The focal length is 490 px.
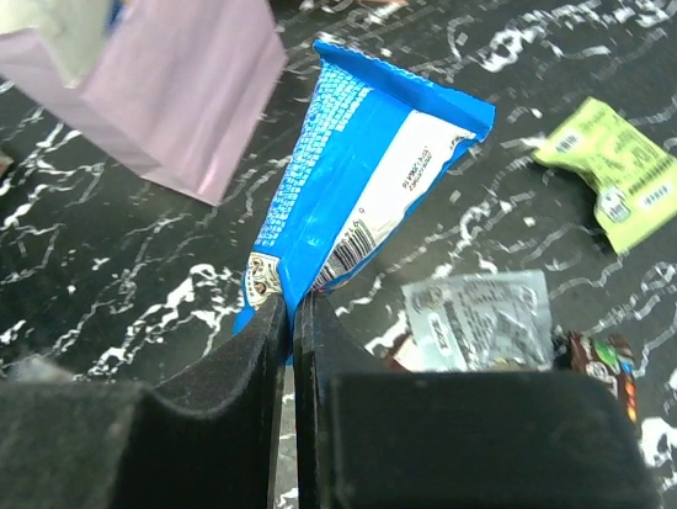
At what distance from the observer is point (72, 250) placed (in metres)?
0.426

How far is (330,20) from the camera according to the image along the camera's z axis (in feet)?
1.424

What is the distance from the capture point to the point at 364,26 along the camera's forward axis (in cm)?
42.8

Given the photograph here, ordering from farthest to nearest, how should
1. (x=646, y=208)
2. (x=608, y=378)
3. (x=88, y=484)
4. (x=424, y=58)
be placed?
1. (x=424, y=58)
2. (x=646, y=208)
3. (x=608, y=378)
4. (x=88, y=484)

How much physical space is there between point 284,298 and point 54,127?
432mm

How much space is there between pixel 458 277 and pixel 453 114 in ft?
0.755

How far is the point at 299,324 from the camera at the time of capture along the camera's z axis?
0.117 m

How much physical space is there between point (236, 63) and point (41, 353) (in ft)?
0.981

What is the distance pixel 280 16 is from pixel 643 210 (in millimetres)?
344

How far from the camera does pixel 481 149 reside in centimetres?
39.3

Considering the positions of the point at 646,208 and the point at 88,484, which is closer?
the point at 88,484

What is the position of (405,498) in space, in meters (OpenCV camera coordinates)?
(0.004, 0.016, 0.033)

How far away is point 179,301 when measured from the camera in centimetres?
40.4

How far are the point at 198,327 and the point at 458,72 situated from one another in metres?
0.305

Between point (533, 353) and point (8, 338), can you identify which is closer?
point (533, 353)

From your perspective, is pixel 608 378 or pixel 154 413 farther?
pixel 608 378

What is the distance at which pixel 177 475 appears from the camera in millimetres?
44

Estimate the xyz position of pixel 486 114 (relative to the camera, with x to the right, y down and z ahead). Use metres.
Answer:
(0.049, -0.047, 0.161)

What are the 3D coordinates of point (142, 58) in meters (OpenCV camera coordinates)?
(-0.112, -0.112, 0.269)

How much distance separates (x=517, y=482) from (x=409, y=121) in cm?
13.6

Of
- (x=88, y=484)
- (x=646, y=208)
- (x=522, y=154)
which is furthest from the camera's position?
(x=522, y=154)

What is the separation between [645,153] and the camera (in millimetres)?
355

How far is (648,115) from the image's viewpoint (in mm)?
381
